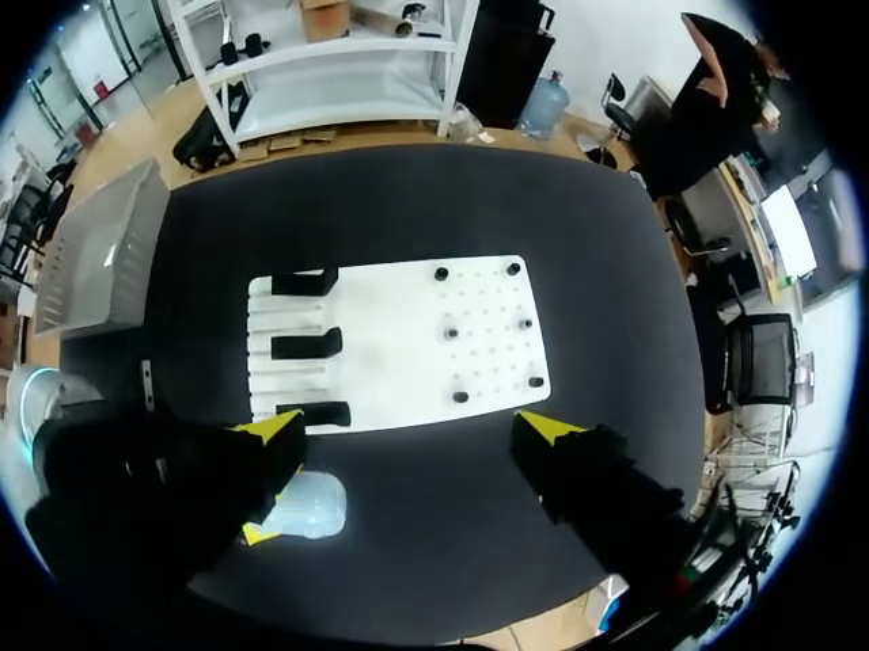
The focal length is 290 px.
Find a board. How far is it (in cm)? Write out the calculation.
Position in the image: (409, 341)
Edge pixels: (385, 264), (403, 425)
Span in pixels = √((403 - 385)² + (425 - 264)²) = 162 px
True span ≈ 15.7 cm
Depth = focal length × true span / span in pixels = 290 × 15.7 / 162 = 28.1 cm
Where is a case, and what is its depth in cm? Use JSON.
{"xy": [308, 509], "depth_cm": 9.4}
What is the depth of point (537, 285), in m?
0.302
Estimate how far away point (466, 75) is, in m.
1.030
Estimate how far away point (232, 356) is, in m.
0.245
